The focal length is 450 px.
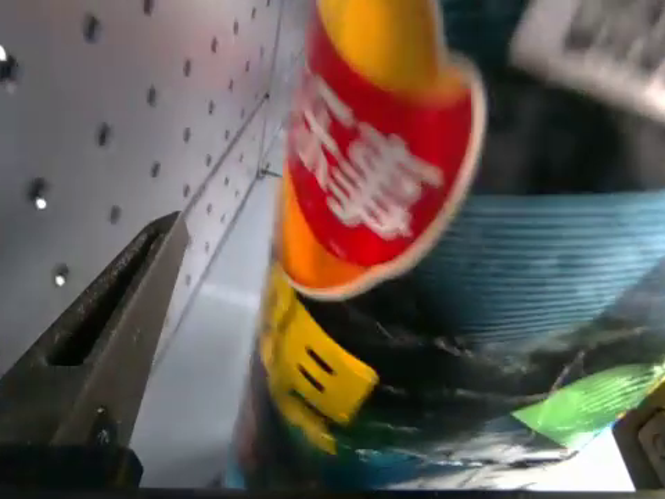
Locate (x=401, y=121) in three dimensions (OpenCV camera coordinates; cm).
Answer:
(0.6, -1.1, 4.0)

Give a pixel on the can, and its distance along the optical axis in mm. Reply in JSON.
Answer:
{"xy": [466, 277], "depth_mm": 44}

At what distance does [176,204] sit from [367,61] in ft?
0.46

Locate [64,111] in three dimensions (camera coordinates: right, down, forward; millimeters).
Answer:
(-53, -27, 88)

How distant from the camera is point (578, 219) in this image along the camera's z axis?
0.128 feet

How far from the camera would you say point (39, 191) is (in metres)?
0.09

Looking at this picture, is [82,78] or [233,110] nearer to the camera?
[82,78]

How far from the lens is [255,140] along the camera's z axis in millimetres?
272

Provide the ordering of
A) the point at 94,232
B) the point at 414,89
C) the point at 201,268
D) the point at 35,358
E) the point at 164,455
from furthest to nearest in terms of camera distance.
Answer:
the point at 201,268 > the point at 164,455 > the point at 94,232 > the point at 35,358 > the point at 414,89

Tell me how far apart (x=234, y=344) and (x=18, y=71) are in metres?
0.15

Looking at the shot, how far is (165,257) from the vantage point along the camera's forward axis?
110 millimetres

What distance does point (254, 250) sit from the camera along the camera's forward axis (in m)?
0.25

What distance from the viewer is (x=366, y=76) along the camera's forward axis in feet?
0.13

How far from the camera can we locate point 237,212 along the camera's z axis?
0.878ft

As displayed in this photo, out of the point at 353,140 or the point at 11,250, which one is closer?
the point at 353,140

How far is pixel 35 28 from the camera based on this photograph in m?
0.08

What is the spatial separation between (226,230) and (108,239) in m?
0.13

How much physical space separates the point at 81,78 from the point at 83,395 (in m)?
0.06
